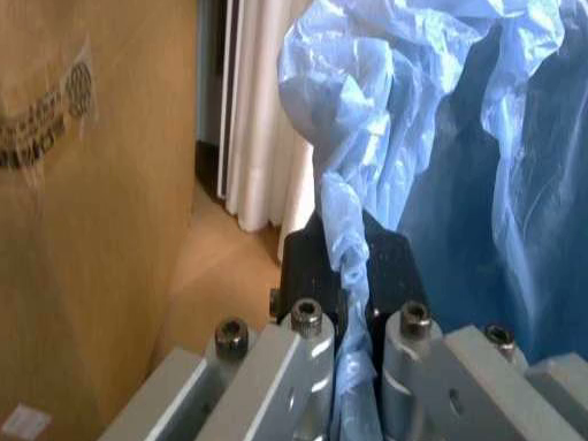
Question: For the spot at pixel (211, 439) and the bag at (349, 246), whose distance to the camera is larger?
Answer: bag at (349, 246)

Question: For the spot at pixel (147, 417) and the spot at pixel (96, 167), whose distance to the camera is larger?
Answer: spot at pixel (96, 167)

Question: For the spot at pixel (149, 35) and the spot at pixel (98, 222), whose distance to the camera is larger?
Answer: spot at pixel (149, 35)

